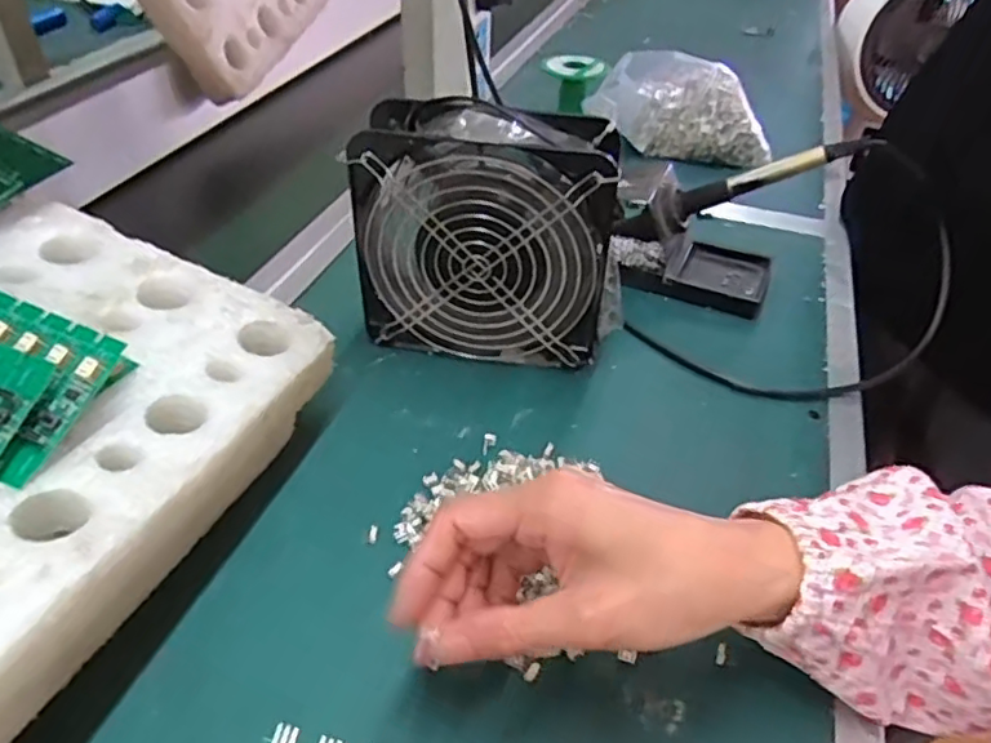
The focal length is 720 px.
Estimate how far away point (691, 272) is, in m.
0.549
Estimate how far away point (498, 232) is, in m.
0.417
